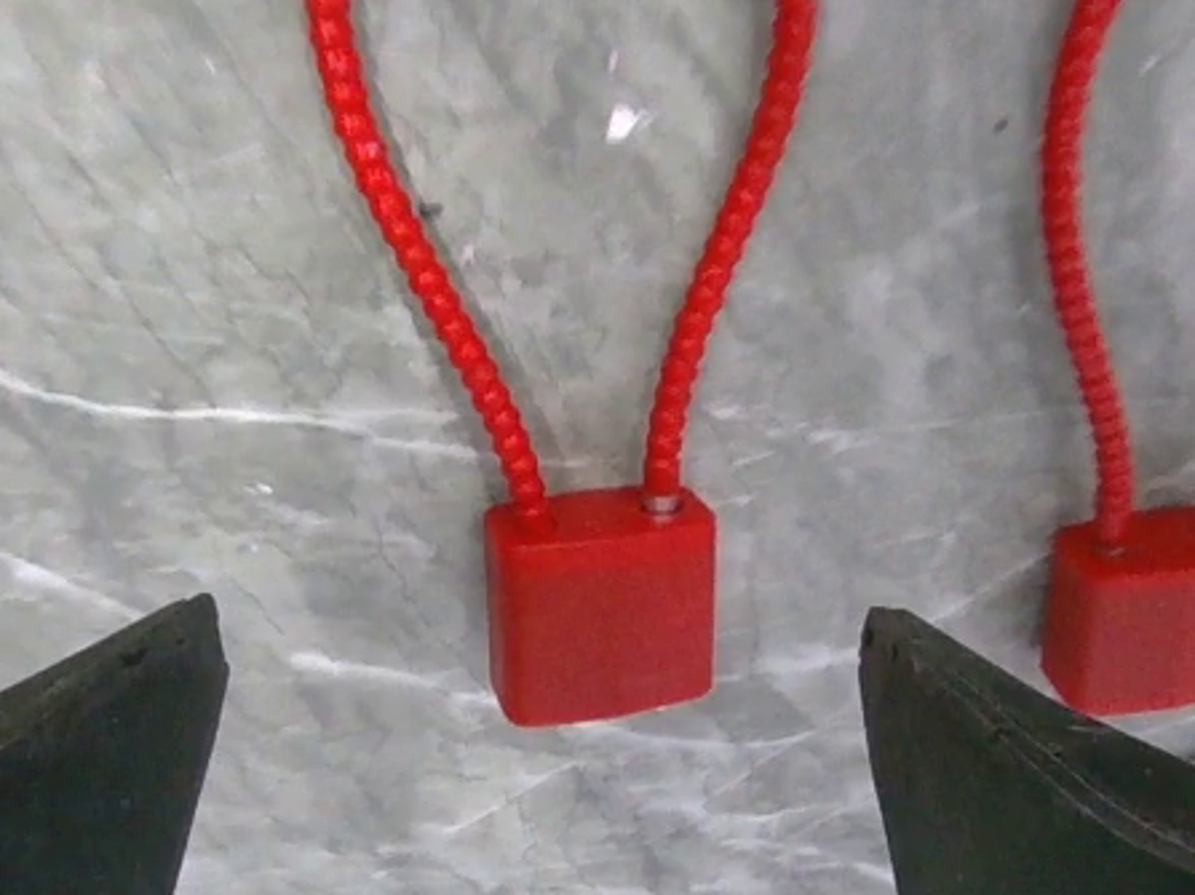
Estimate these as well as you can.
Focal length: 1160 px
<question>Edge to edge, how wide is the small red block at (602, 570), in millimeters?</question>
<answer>I'd say 34 millimeters.</answer>
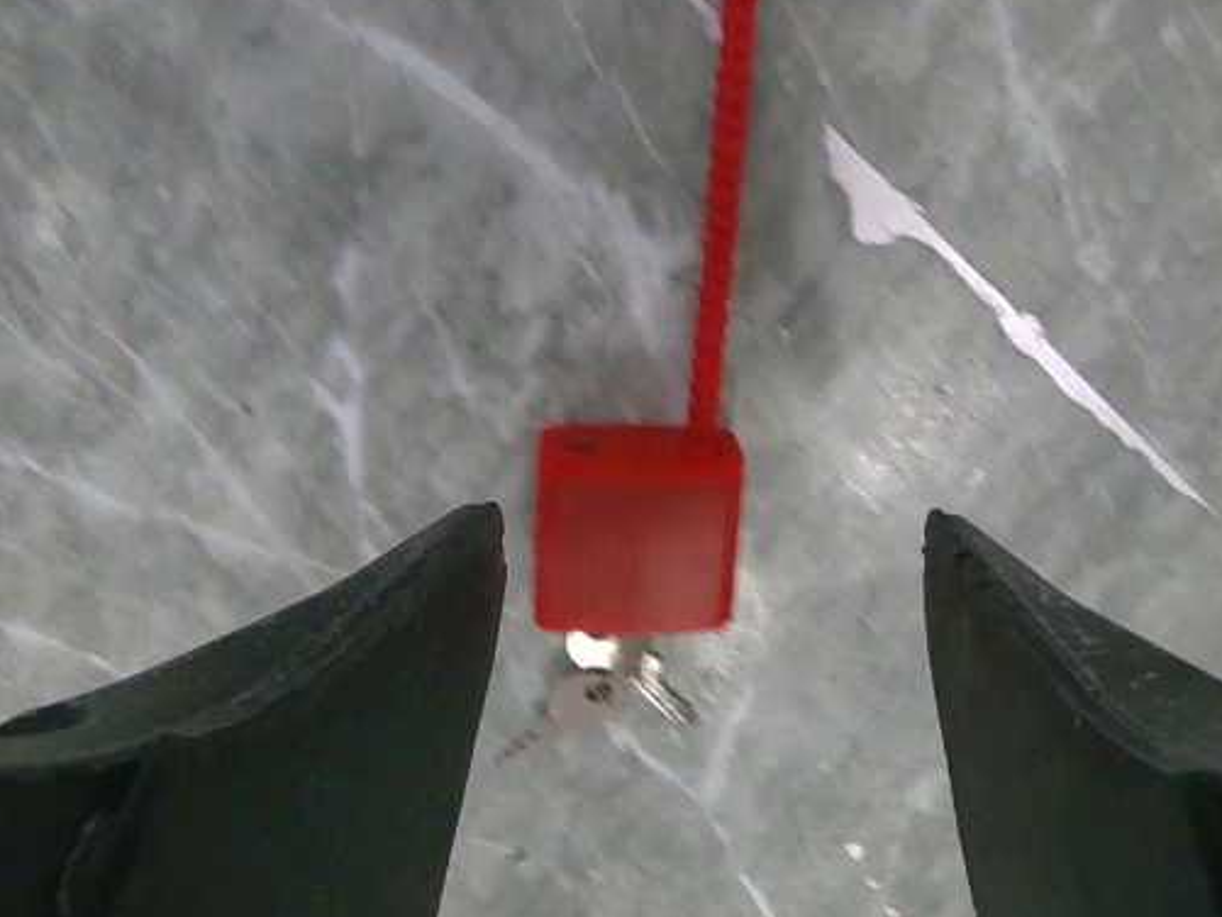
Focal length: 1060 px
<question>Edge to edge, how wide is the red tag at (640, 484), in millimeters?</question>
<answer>I'd say 32 millimeters.</answer>
